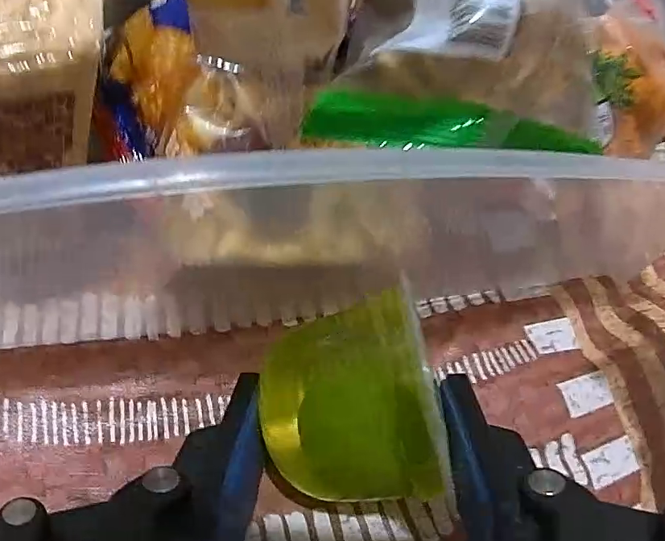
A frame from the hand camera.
range to the spot at pixel x=558, y=81 - 104 mm
Euclidean distance the spot at pixel x=510, y=326 to the spot at pixel x=558, y=81 - 81 mm
the spot at pixel x=366, y=72 camera depth - 90 mm
the spot at pixel x=459, y=257 camera depth - 128 mm
